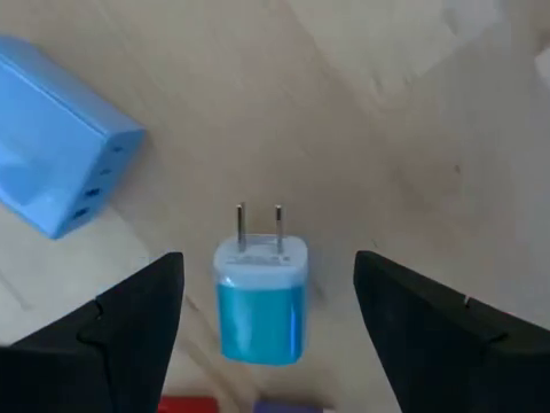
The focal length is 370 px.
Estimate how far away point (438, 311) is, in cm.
6.9
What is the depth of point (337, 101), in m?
0.12
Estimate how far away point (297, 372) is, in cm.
15.1
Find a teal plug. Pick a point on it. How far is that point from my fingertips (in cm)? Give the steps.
Where the fingertips would meet: pixel (275, 269), depth: about 10.9 cm
Teal plug: pixel (261, 301), depth: about 11.2 cm
Ahead = object depth - fingertip depth = 11.2 - 10.9 = 0.3 cm
Right of the fingertips: about -0.4 cm
Down from the fingertips: about 1.0 cm
Straight-line distance = sqrt(ahead^2 + right^2 + down^2) = sqrt(0.3^2 + (-0.4)^2 + 1.0^2) = 1.1 cm
